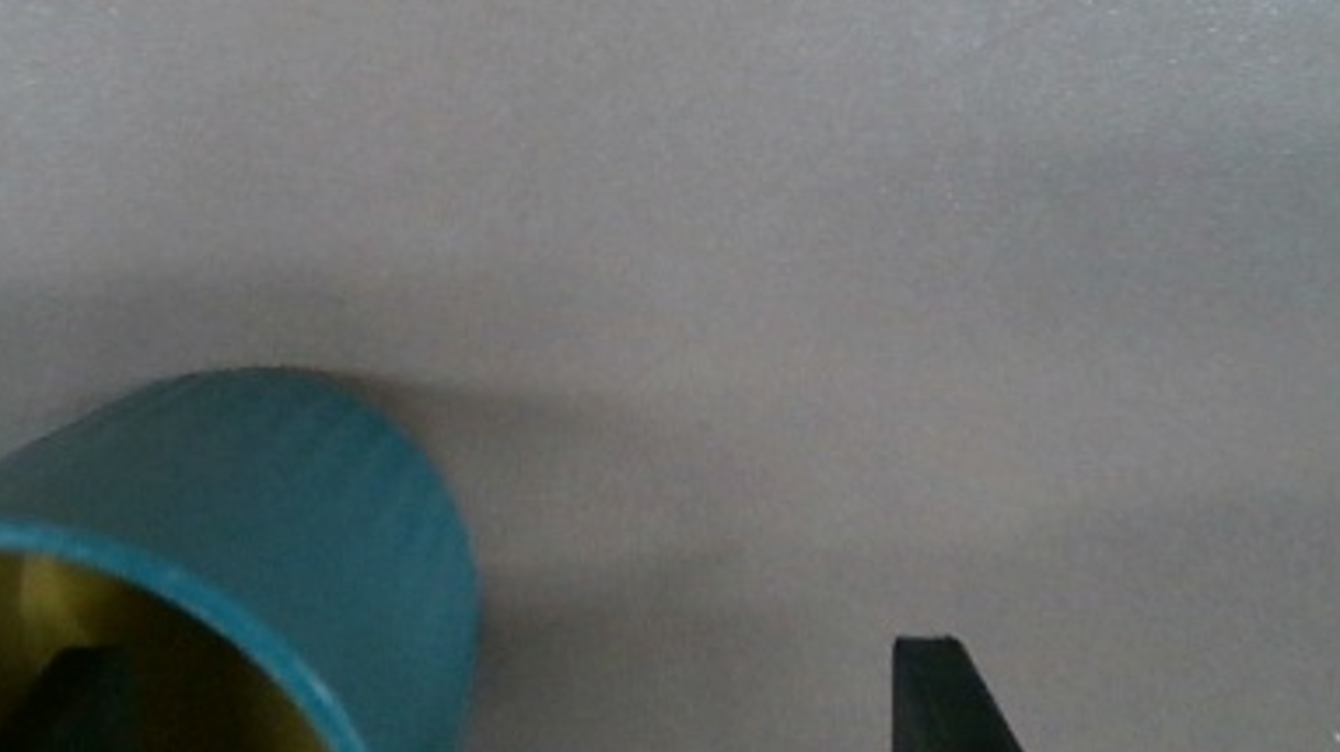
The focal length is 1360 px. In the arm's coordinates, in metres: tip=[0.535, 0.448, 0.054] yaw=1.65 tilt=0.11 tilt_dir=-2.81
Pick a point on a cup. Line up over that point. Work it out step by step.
Cup: pixel (306, 540)
Where the gripper would land: (542, 547)
Error right in the picture ≈ -0.020 m
Error up in the picture ≈ 0.021 m
Picture right, in the arm's axes = (cos(yaw), sin(yaw)) = (cos(1.65), sin(1.65)) = (-0.079, 0.997)
Picture up, in the arm's axes = (-sin(yaw), cos(yaw)) = (-0.997, -0.079)
Move = error right × picture right + error up × picture up = -0.020 × (-0.079, 0.997) + 0.021 × (-0.997, -0.079) = (-0.019, -0.022) m
Target = tip + move = (0.535, 0.448) + (-0.019, -0.022) = (0.516, 0.426) m
Length of the move = √((-0.019)² + (-0.022)²) = 0.029 m
Lined up before the move (within 0.02 m)? 0.029 ≥ 0.02, so no
